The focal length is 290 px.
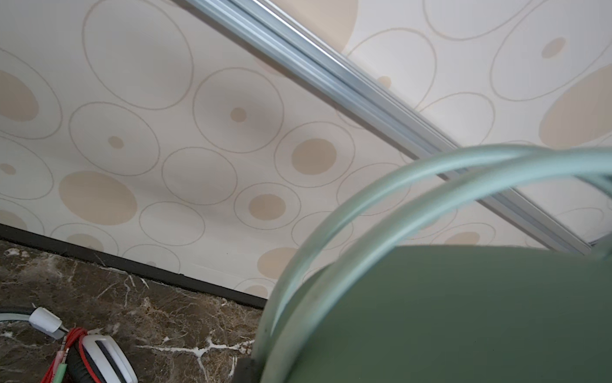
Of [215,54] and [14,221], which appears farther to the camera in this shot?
[14,221]

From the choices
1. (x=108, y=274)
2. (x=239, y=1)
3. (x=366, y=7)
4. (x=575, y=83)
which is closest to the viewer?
(x=239, y=1)

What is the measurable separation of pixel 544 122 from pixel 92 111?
20.51 inches

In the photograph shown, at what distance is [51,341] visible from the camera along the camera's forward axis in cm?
32.8

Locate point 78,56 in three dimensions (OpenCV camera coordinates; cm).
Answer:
(-22.3, -12.4, 26.2)

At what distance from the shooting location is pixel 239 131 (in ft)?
1.135

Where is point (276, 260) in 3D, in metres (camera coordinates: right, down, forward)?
(-0.059, 0.122, 0.544)

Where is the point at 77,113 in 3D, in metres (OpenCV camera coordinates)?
(-0.258, -0.083, 0.299)

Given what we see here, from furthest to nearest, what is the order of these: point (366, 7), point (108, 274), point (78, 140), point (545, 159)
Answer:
1. point (108, 274)
2. point (78, 140)
3. point (366, 7)
4. point (545, 159)

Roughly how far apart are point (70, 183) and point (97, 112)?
0.127m

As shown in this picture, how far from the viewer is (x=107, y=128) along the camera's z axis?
316mm

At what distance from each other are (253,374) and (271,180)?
340 mm

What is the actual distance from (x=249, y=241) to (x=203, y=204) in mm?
112

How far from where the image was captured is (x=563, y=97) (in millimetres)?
372

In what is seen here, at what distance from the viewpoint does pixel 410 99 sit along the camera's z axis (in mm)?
348

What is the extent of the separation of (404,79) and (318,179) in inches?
6.01

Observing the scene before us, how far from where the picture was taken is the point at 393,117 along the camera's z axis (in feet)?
1.068

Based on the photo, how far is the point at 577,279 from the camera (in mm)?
75

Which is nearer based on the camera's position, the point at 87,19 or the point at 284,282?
the point at 284,282

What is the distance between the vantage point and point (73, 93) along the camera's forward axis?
0.284 m

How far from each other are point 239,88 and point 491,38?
0.805 ft

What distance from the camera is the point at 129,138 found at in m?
0.330

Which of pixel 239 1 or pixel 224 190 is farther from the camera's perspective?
pixel 224 190
